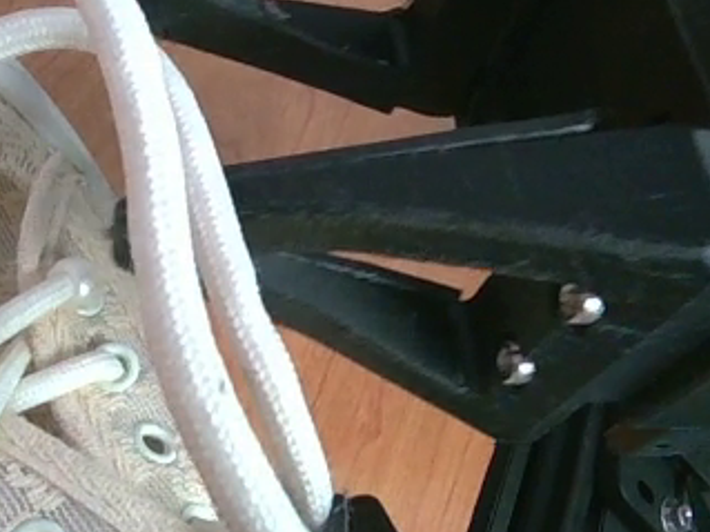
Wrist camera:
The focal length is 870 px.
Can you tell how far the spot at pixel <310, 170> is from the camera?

approx. 11 cm

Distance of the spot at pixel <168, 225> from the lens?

approx. 8 cm

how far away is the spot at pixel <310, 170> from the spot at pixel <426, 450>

approx. 18 cm

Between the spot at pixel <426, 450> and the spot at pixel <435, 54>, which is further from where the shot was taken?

the spot at pixel <426, 450>

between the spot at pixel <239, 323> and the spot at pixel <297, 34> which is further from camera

the spot at pixel <297, 34>

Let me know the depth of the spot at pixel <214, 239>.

approx. 9 cm

